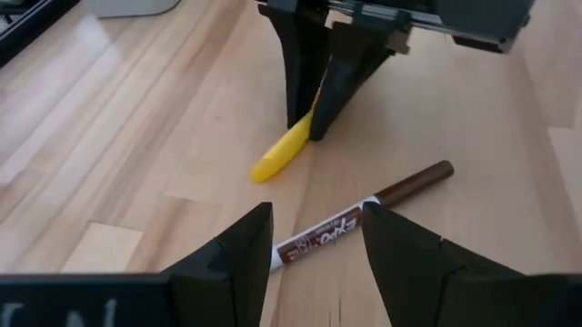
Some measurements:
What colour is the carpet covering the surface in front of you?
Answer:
It's not carpet; it's bare wood.
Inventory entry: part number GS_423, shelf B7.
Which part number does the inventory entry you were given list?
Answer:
GS_423
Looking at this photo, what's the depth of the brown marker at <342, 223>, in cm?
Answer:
15.7 centimeters
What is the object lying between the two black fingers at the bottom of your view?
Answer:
It is a marker with a brown cap and a brown and white body.
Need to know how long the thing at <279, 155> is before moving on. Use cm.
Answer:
5.3 centimeters
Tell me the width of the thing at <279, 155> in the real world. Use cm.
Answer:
1.5 centimeters
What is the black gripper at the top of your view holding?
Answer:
A yellow, elongated object.
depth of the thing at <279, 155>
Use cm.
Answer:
18.7 centimeters
